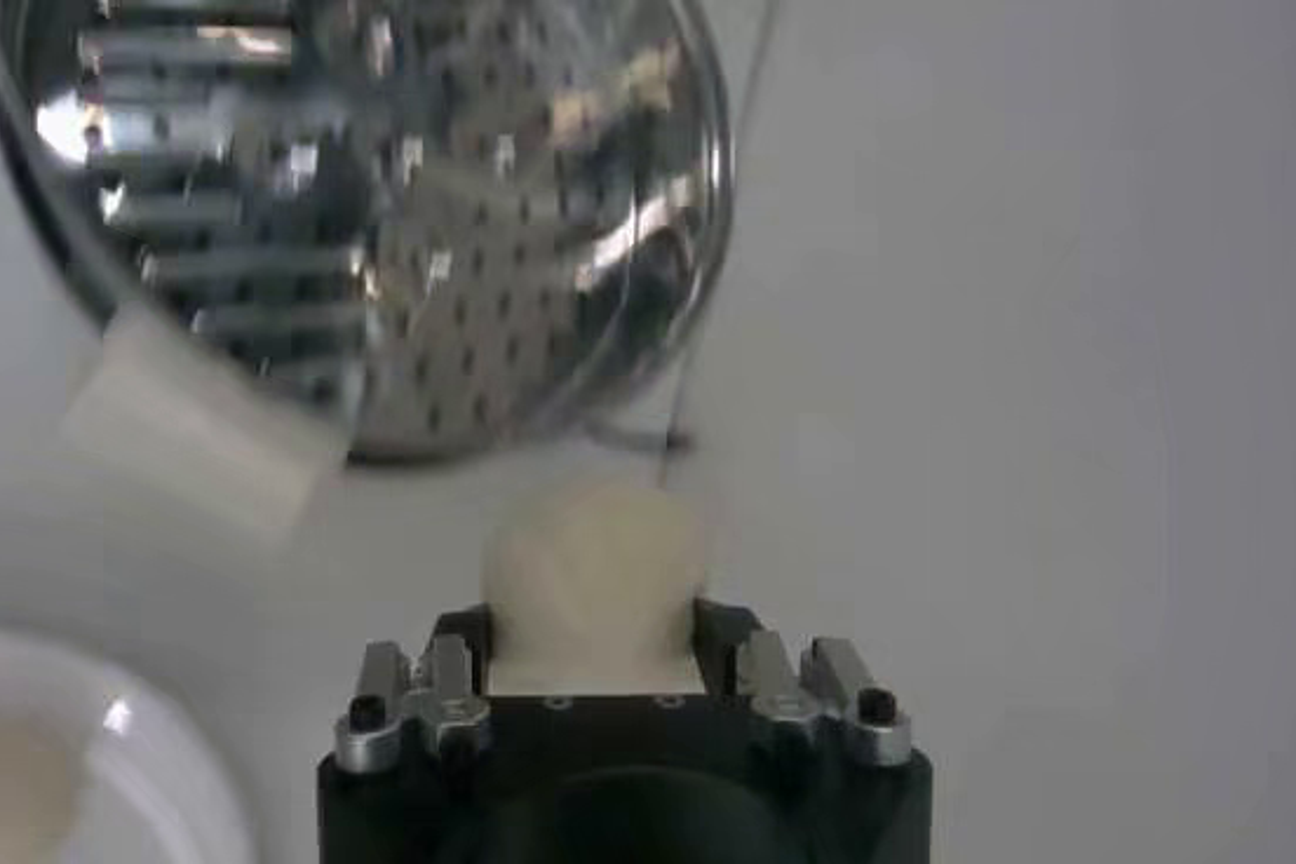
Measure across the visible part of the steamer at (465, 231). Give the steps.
True size ~ 28.0 cm
Opposite edges: (41, 231), (729, 231)
Size in the image = 729 - 41 = 688 px
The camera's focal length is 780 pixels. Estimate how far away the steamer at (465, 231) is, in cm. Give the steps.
Depth = focal length * true size / size in the image = 780 * 28.0 / 688 = 31.7 cm
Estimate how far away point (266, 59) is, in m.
0.330
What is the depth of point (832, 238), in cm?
56.7
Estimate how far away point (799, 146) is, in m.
0.622
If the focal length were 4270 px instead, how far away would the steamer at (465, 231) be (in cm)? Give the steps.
Depth = focal length * true size / size in the image = 4270 * 28.0 / 688 = 173.8 cm
